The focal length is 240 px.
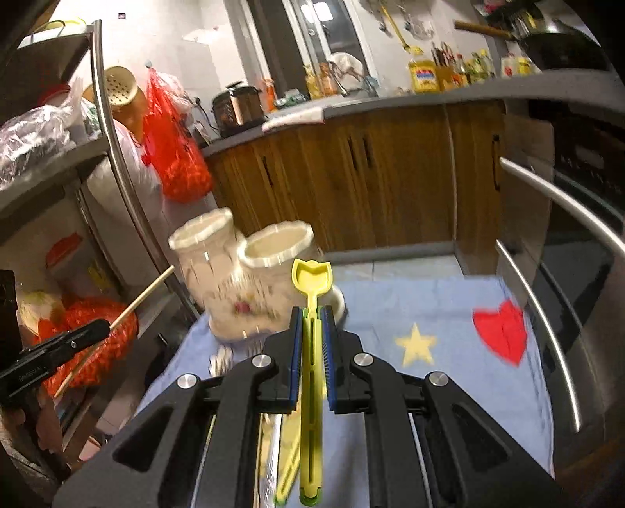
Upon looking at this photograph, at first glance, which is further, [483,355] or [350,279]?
[350,279]

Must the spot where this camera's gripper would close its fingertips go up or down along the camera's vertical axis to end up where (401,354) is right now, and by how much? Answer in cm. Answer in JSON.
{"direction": "down", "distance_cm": 6.4}

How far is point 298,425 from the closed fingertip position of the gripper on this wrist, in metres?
0.133

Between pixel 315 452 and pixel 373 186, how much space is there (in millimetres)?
1046

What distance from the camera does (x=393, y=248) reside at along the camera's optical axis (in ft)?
3.795

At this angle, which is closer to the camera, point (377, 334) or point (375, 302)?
point (377, 334)

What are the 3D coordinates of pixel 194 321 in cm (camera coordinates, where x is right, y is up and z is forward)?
(-32.2, -18.0, 60.3)

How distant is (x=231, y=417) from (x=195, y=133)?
1.272 metres

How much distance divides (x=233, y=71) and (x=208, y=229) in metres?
1.548

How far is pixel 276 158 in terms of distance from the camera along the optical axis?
1.036 meters

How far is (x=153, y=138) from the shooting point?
26.60 inches

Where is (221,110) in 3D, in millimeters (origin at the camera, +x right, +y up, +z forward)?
(-454, 754, 1016)

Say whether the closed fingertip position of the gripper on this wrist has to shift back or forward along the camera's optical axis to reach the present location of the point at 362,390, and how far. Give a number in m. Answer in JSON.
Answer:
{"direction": "back", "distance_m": 0.063}

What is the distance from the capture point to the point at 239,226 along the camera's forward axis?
4.254 ft

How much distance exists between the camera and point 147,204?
0.689 m

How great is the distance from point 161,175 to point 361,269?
1026 millimetres

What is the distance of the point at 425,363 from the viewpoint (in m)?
0.201

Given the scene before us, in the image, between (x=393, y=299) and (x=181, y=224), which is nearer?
(x=393, y=299)

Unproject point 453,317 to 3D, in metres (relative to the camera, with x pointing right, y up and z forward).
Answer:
(0.164, -0.070, 0.232)

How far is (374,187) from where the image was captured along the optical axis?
1.007m

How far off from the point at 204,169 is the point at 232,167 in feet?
0.618

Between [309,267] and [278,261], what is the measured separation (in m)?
0.069

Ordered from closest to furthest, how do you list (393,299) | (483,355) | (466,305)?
(483,355), (466,305), (393,299)

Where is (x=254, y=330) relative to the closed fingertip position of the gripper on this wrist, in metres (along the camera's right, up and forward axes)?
(-0.068, -0.054, 0.151)

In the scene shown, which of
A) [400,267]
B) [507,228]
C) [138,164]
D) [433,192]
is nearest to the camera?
[507,228]

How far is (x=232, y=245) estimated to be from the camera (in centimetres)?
24.8

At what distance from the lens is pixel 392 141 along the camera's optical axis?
2.874ft
